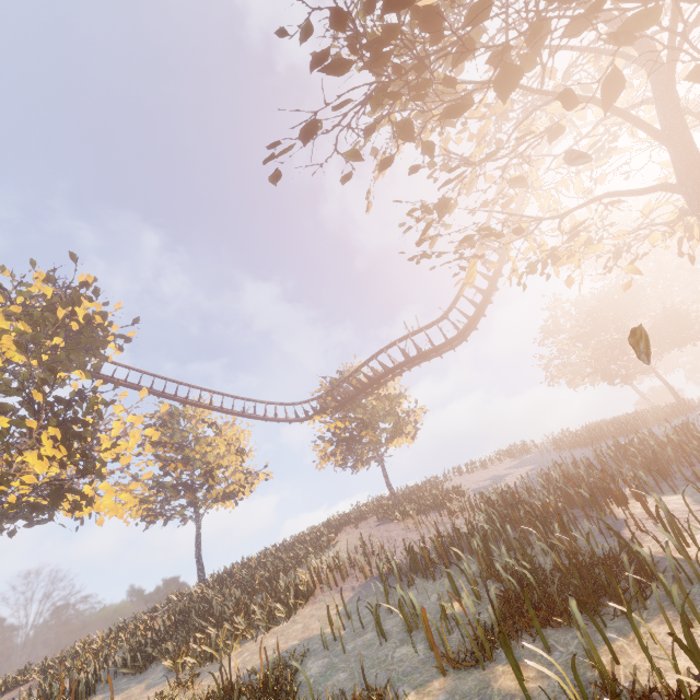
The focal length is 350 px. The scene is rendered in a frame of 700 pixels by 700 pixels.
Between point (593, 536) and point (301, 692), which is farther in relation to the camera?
point (593, 536)

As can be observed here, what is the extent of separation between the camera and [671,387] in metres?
28.8

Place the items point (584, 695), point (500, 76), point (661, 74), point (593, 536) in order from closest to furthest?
1. point (584, 695)
2. point (500, 76)
3. point (661, 74)
4. point (593, 536)

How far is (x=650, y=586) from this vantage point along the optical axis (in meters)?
5.86

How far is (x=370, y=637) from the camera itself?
853 centimetres

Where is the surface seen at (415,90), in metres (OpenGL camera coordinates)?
(1.01, 4.02, -5.42)

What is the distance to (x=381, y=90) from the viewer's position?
17.6 ft

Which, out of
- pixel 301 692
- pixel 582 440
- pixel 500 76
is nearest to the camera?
pixel 500 76

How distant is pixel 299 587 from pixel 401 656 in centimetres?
914

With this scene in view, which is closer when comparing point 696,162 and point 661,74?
point 696,162

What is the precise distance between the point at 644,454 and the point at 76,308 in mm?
29150

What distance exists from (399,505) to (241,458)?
13.3 metres

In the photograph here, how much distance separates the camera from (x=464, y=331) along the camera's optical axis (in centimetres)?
1925

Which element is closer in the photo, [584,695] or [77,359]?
[584,695]

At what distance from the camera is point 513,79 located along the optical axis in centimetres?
465

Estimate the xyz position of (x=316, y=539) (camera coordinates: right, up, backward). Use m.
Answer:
(-2.33, -13.24, -24.42)

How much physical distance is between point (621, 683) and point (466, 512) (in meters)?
14.9

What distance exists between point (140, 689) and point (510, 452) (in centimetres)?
3406

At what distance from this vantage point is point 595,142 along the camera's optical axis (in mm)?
7953

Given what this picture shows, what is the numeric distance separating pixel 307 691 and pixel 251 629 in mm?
6520

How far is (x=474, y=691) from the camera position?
16.8 ft

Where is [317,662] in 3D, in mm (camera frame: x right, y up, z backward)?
(-766, -7416, -8312)

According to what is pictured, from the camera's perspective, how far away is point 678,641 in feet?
10.6
